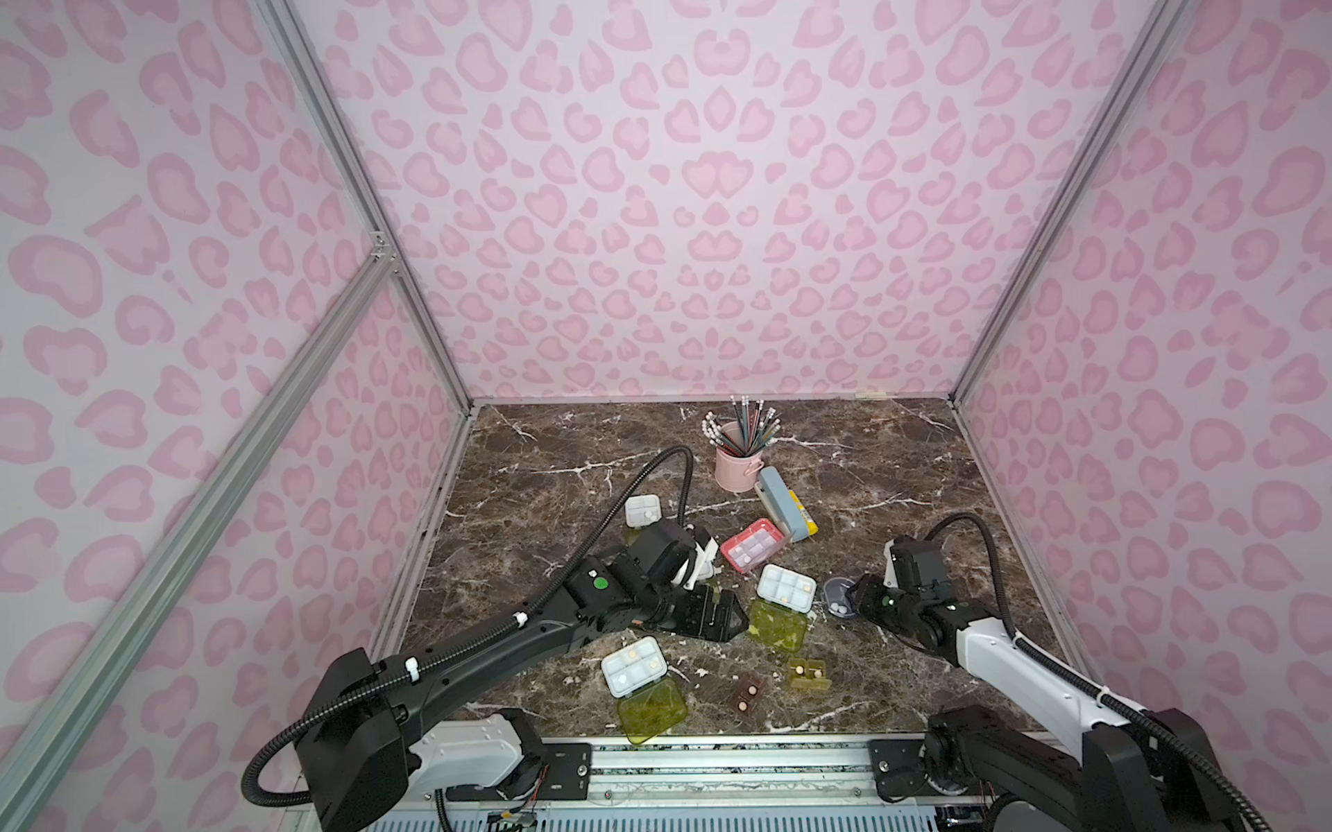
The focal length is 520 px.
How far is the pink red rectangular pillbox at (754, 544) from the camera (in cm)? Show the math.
Endpoints: (727, 561), (780, 527)
True size ≈ 12.1 cm
Apparent size = √((780 − 727)² + (561 − 527)²) = 63 px
Depth = focal length × true size ÷ apparent size = 520 × 12.1 ÷ 63 = 99.9 cm
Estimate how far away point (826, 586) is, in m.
0.915
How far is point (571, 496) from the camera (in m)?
1.072
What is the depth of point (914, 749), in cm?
76.5
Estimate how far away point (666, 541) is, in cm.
58.9
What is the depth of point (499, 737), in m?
0.614
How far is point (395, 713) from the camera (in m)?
0.410
